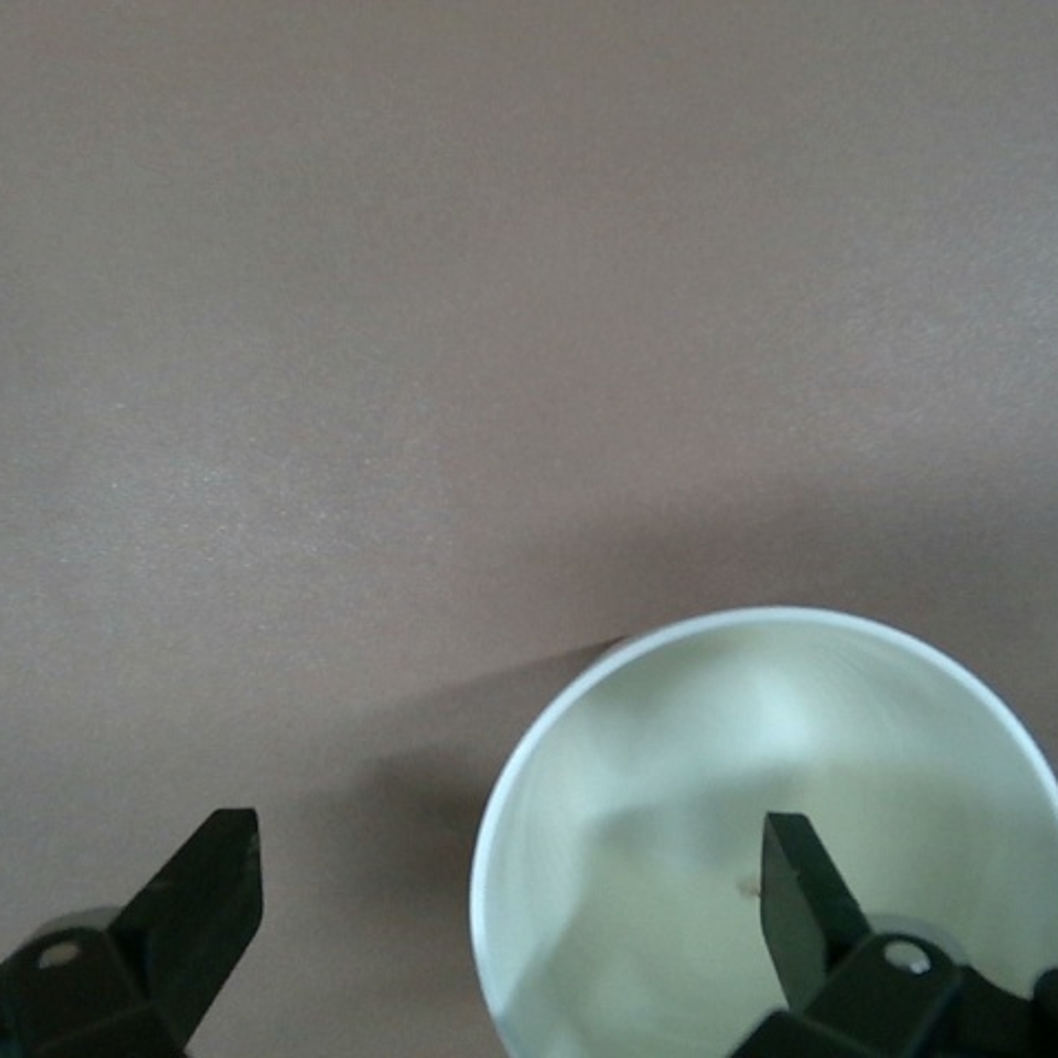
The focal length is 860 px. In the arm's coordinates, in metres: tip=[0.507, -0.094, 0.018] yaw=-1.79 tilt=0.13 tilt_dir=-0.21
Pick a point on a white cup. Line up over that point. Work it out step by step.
White cup: pixel (613, 887)
Spot straight below the gripper: (511, 861)
Gap right in the image: about 0.020 m
Gap up in the image: about -0.012 m
Image right, in the arm's axes = (cos(yaw), sin(yaw)) = (cos(-1.79), sin(-1.79)) = (-0.217, -0.976)
Image up, in the arm's axes = (-sin(yaw), cos(yaw)) = (0.976, -0.217)
Move = gap right * image right + gap up * image up = 0.020 * (-0.217, -0.976) + (-0.012) * (0.976, -0.217) = (-0.016, -0.017) m
Target = tip + move = (0.507, -0.094) + (-0.016, -0.017) = (0.491, -0.111) m
Distance to move = sqrt((-0.016)^2 + (-0.017)^2) = 0.023 m
Lined up before moving (within 0.02 m)? 0.023 >= 0.02, so no
